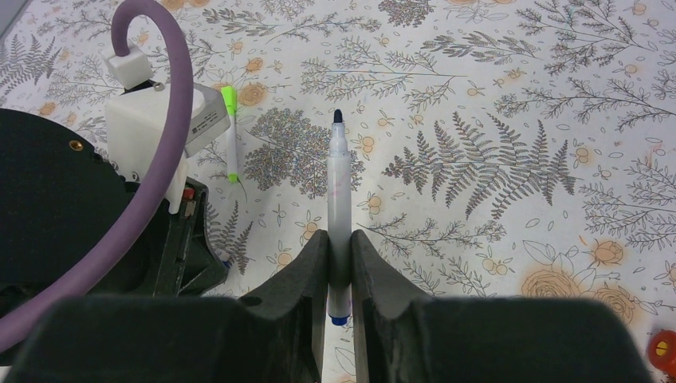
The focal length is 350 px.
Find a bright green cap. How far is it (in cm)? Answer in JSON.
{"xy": [231, 91], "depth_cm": 36.3}
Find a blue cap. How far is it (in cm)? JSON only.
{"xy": [339, 321], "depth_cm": 13.8}
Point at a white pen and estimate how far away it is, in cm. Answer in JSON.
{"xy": [339, 171], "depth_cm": 12.8}
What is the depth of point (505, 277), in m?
0.268
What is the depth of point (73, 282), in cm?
9.5
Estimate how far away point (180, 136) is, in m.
0.110
